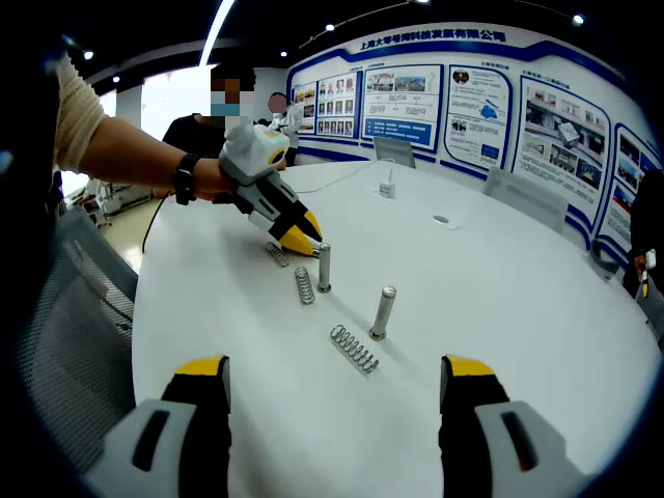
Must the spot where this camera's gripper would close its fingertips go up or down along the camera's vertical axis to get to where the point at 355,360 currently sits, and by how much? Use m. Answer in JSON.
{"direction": "down", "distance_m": 0.028}

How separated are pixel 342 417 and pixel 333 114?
3.678 meters

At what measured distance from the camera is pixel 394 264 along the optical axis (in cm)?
30.2

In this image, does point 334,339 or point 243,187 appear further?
point 243,187

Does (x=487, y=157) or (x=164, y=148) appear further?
(x=487, y=157)

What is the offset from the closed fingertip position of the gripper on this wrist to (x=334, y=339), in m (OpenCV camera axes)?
(-0.005, 0.015, 0.066)

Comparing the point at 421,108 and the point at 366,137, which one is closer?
the point at 421,108

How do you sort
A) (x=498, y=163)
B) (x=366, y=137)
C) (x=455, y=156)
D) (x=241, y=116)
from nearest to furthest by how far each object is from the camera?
(x=241, y=116) < (x=498, y=163) < (x=455, y=156) < (x=366, y=137)

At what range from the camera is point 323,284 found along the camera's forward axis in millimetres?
244

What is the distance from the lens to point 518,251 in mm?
365

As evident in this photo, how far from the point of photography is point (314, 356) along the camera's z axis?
0.578 feet

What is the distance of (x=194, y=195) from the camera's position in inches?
10.19

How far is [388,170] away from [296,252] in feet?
2.623

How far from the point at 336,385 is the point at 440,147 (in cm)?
238.1

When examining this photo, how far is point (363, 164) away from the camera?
3.365 feet

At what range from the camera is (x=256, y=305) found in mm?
222

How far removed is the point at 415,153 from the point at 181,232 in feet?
7.993

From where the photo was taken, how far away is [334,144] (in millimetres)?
3206

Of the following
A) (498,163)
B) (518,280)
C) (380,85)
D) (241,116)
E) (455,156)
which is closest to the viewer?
(241,116)

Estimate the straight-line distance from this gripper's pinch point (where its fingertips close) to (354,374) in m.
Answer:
0.053

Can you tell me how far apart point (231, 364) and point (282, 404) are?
0.190ft

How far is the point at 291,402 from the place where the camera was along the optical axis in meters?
0.137

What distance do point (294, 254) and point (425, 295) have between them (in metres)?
0.186

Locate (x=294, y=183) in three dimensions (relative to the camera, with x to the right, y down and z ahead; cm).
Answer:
(-12.8, -22.7, 64.4)

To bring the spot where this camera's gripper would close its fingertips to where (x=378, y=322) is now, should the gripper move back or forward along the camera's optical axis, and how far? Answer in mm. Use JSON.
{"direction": "forward", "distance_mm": 59}

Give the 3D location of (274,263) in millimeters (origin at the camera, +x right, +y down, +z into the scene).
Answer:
(-83, 9, 290)

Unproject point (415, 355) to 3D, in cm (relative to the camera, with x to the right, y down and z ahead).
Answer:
(7.4, 9.1, 17.8)
